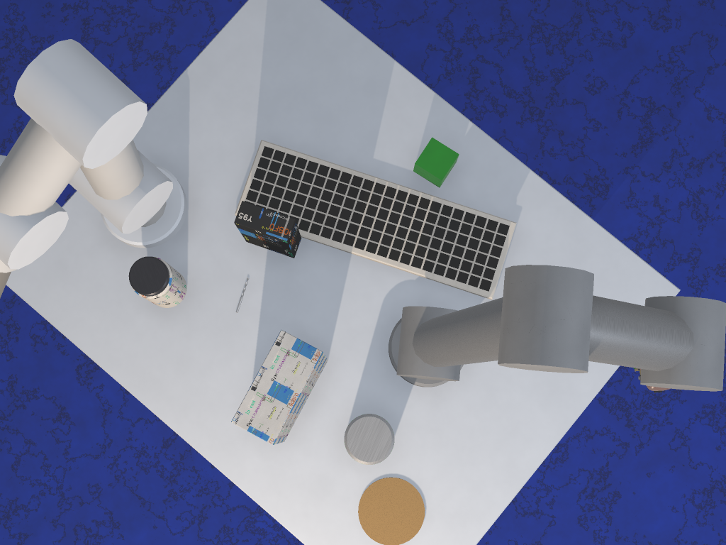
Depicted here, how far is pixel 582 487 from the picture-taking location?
2.425 m

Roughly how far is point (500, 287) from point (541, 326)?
612 mm

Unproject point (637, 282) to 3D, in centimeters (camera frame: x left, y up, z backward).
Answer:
(-44.1, -1.5, -163.6)

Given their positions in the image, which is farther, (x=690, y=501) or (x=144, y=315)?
(x=690, y=501)

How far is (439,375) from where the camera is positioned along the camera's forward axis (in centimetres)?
147.7

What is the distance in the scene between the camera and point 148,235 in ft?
5.284

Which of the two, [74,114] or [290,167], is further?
[290,167]

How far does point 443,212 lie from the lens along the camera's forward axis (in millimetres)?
1634

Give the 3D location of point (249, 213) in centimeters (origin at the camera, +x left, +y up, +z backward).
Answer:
(16.5, 8.6, -148.5)

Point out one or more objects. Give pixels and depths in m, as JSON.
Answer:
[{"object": "coaster", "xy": [391, 511], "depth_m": 1.580}, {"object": "keyboard", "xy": [381, 219], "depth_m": 1.636}]

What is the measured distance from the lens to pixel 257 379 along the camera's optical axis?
140.4 centimetres

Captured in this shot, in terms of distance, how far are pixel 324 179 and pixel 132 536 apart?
1.190 m

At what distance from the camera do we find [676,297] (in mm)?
1176

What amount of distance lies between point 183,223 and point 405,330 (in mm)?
411

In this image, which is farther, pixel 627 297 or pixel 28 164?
pixel 627 297

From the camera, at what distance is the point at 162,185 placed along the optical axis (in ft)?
4.766

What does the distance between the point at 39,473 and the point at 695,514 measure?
156.2 centimetres

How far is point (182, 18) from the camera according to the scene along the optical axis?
102.01 inches
